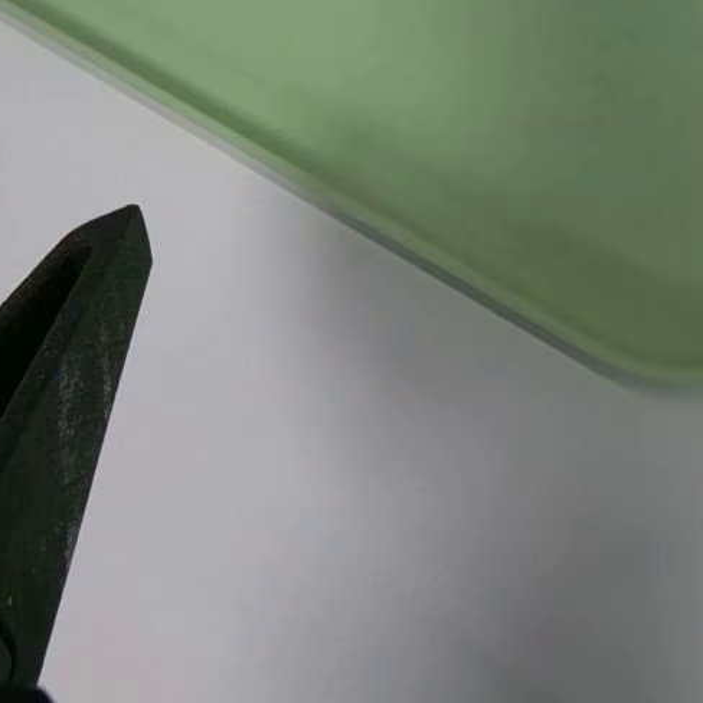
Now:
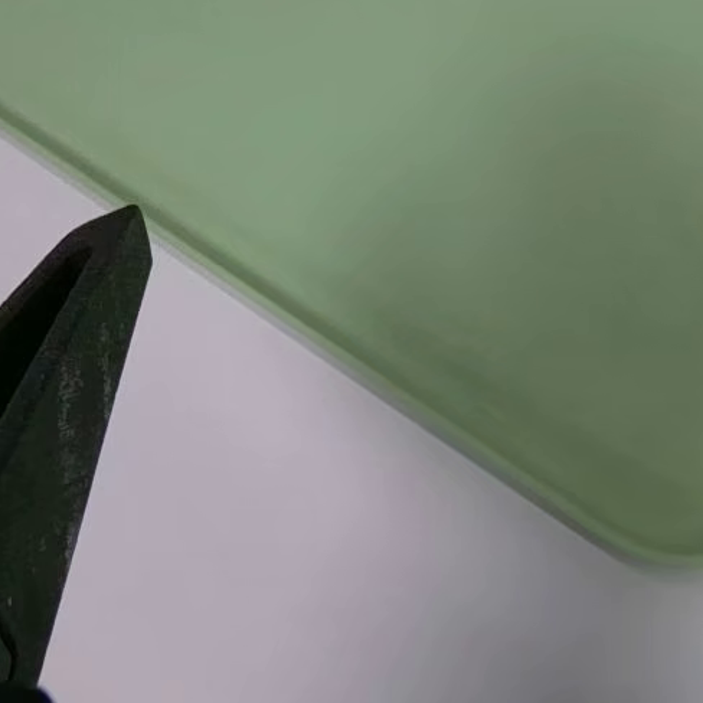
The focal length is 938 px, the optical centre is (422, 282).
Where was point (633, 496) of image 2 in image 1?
[629, 305]
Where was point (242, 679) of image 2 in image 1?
[183, 542]
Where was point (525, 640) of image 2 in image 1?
[505, 481]
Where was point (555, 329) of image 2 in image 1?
[527, 110]
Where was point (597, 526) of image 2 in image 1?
[585, 343]
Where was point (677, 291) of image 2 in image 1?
[678, 51]
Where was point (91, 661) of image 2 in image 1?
hidden
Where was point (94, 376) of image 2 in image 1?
on the gripper
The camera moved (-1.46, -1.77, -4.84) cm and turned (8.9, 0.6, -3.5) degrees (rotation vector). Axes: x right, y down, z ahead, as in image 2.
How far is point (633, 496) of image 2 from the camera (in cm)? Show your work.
Match in image 1: (629, 305)
Lens distortion: small
Without the rotation = (629, 305) rotated by (-8.9, -0.6, 3.5) degrees = (616, 465)
Disparity in y = 465 - 496 = -31 px
Pixels from centre = 465 - 282 = 183 px
Depth = (focal length * move down - pixels from centre * move ahead) / disparity = (938 * (-1.77) - 183 * (-4.84)) / (-31) = (-1660.26 - (-885.72)) / (-31) = -774.54 / (-31) = 25.0 cm
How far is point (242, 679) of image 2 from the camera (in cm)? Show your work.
Match in image 1: (183, 542)
Lens distortion: small
Without the rotation = (183, 542) rotated by (-8.9, -0.6, 3.5) degrees = (138, 692)
Disparity in x = 138 - 242 = -104 px
Pixels from centre = 138 - 422 = -284 px
Depth = (focal length * move right - pixels from centre * move ahead) / disparity = (938 * (-1.46) - (-284) * (-4.84)) / (-104) = (-1369.48 - 1374.56) / (-104) = -2744.04 / (-104) = 26.4 cm
